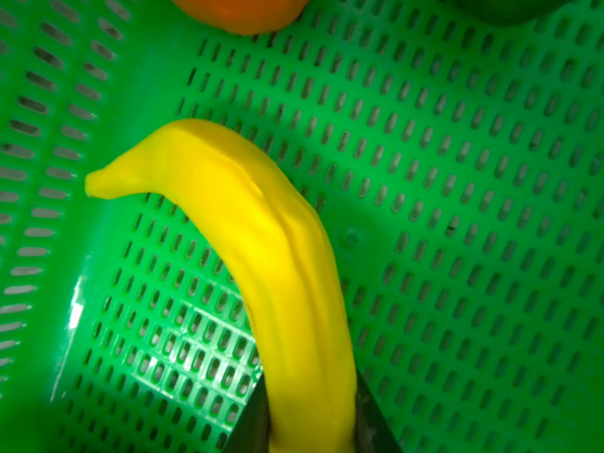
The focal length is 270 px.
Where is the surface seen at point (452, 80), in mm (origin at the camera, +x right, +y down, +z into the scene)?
(52, -47, 93)

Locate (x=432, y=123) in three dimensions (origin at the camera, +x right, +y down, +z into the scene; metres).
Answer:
(0.045, -0.033, 0.093)

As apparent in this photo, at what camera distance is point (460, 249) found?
9.1cm

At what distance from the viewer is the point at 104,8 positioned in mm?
93

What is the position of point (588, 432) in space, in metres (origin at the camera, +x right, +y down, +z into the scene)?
(0.091, 0.061, 0.083)

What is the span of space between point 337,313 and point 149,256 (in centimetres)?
8.0

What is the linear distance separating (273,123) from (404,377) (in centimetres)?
9.8

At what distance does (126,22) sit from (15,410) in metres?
0.148

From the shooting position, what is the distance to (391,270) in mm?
96

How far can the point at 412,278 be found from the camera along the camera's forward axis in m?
0.094

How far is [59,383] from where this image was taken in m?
0.118

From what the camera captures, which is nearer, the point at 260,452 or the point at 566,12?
the point at 260,452

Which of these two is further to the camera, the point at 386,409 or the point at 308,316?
the point at 386,409

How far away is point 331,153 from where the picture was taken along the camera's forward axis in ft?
0.324

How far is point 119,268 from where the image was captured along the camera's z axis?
11.3cm

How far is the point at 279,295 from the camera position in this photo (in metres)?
0.068

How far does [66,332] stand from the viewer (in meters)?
0.117

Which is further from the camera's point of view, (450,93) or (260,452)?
(450,93)

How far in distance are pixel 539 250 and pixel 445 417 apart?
0.062 metres

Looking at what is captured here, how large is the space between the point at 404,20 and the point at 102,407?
0.598 ft

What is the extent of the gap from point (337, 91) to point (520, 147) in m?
0.064
